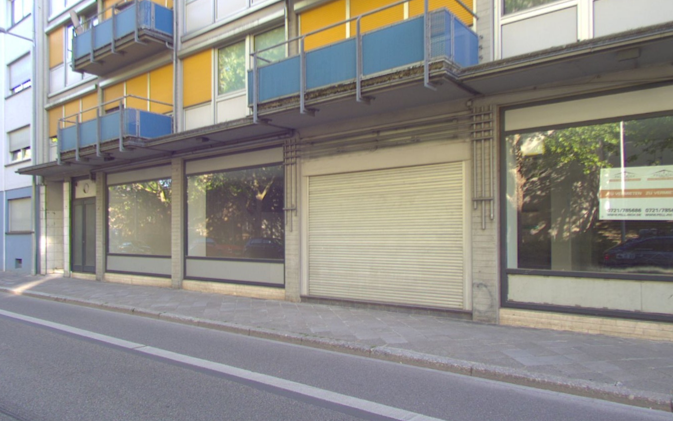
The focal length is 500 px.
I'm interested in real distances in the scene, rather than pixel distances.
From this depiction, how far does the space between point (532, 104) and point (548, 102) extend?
22cm

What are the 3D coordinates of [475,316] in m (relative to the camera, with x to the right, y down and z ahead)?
(2.20, 1.66, 8.25)

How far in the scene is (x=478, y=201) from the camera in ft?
27.3

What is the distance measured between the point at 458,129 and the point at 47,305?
9.89 metres

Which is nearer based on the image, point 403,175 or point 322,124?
point 403,175

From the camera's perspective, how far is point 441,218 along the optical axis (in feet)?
28.8

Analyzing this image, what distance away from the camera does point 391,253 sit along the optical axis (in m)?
9.27

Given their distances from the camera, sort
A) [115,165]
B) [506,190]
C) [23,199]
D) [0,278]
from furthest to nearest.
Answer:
[23,199]
[0,278]
[115,165]
[506,190]

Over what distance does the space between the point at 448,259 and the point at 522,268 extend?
45.5 inches

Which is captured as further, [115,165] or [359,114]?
[115,165]

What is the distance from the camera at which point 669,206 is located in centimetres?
707

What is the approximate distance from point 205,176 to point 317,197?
13.1 ft

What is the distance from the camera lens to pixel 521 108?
807 centimetres

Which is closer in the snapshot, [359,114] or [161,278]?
[359,114]

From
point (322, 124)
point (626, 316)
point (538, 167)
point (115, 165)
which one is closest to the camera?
point (626, 316)

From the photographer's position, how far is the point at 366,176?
9674 millimetres

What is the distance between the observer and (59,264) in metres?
17.6

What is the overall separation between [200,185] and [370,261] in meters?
5.91

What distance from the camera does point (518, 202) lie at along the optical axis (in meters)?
8.64

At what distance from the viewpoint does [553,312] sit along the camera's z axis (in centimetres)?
767

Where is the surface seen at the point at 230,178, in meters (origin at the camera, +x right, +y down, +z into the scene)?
(-2.89, -0.86, 13.29)

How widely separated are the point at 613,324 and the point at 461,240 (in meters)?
2.36

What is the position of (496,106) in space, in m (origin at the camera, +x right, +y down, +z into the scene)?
(2.47, -1.57, 8.26)
